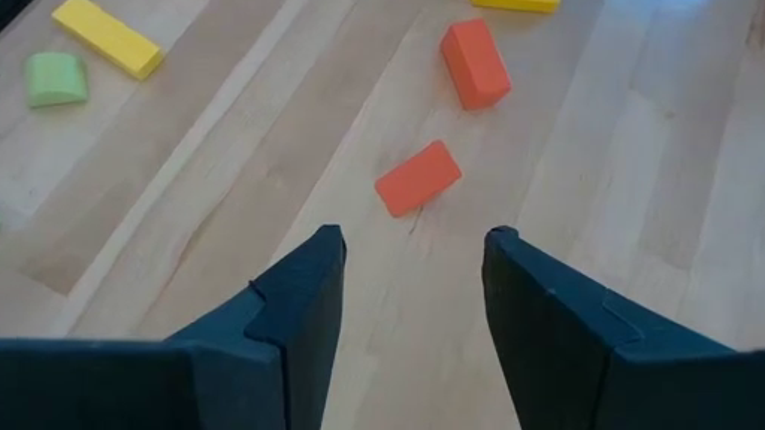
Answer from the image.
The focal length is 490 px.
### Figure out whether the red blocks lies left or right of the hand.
right

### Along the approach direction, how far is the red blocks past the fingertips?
around 8.4 in

